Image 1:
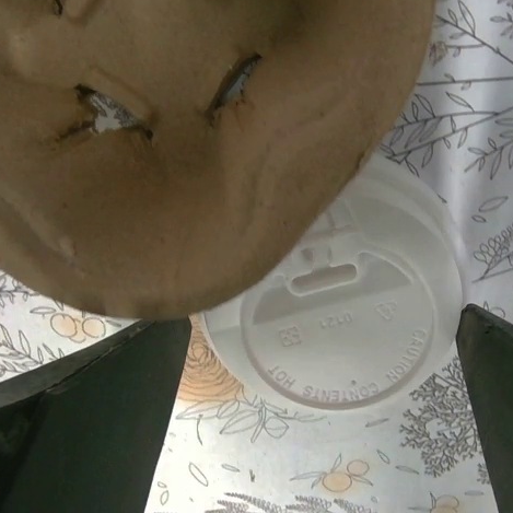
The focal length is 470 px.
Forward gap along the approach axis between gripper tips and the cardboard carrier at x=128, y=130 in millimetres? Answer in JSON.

{"value_mm": 23}

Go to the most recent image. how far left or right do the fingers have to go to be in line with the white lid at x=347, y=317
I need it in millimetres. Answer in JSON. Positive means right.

{"right_mm": 8}

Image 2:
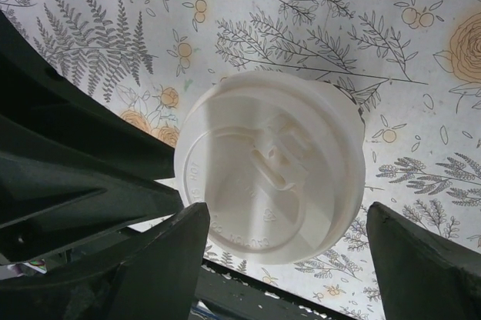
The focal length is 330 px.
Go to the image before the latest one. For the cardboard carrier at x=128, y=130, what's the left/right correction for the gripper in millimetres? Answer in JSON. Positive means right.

{"right_mm": -50}

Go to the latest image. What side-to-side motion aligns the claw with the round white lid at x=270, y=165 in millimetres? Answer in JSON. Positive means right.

{"right_mm": -6}

